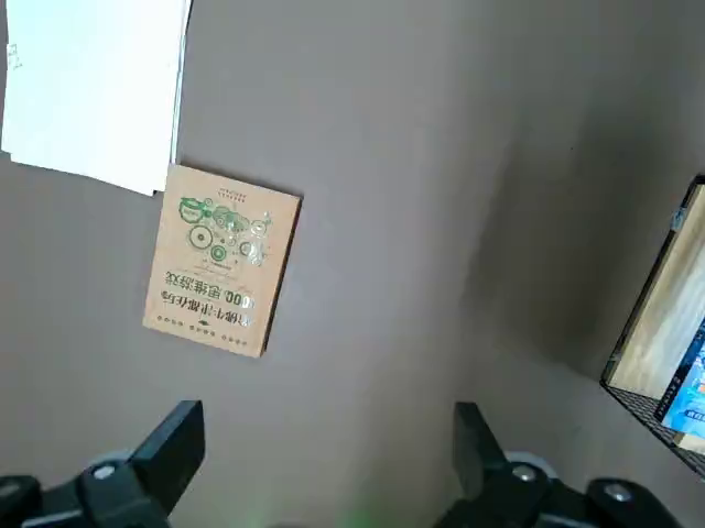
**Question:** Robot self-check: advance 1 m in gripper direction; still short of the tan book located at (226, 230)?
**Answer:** No

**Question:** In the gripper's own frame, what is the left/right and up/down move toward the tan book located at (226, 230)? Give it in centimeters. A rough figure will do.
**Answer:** You'd move 16 cm left and 5 cm up.

